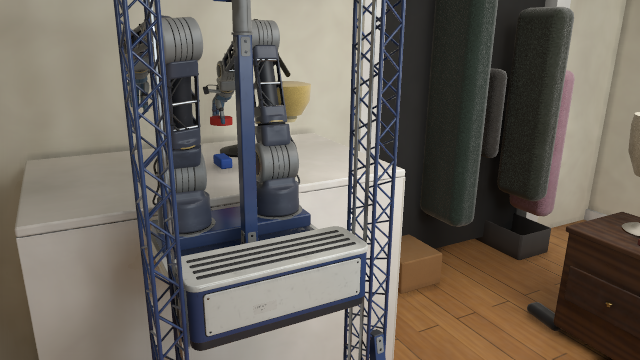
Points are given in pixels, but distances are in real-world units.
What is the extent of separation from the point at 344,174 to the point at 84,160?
3.448 ft

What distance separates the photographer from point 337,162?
1963 millimetres

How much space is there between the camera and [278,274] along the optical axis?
3.507 ft

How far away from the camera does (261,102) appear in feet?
4.47

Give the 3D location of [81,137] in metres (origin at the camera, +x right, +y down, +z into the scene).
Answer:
(-1.006, -0.179, 2.046)

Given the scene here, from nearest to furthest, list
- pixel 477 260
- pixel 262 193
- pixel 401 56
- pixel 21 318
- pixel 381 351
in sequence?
pixel 401 56, pixel 381 351, pixel 262 193, pixel 21 318, pixel 477 260

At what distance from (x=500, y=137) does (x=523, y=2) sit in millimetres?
871

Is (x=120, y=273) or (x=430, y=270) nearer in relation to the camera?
(x=120, y=273)

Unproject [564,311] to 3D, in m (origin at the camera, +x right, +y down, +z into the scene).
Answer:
(1.207, 0.649, 2.394)

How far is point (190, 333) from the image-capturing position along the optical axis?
102.4cm

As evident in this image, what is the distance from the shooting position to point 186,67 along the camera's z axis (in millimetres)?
1098

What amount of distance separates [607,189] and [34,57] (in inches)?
153.92

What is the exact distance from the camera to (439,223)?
128.12 inches

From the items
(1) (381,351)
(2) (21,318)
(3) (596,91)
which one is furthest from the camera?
(3) (596,91)

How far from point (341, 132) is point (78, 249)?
157.1 cm

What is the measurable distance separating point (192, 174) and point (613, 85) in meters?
3.56

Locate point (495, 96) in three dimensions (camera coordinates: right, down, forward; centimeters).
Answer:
(105.2, -50.1, 290.8)

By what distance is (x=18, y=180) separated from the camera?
1977 millimetres

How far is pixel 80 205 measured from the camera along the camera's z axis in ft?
4.78

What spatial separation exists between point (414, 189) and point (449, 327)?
901 mm

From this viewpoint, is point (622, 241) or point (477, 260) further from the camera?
point (477, 260)

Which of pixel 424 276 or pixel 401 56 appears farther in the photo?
pixel 424 276

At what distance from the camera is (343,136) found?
266.3 cm
